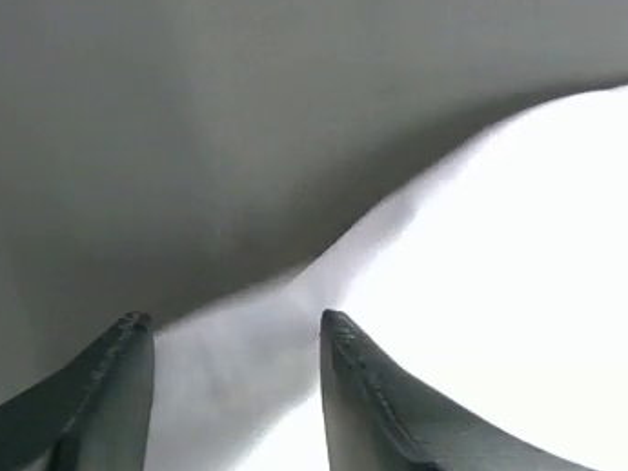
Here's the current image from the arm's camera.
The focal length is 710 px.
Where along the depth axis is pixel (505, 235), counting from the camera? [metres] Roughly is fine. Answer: 0.20 m
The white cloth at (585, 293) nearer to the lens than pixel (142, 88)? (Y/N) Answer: N
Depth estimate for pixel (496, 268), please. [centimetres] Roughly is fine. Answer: 20 cm
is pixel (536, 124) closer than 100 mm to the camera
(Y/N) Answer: N
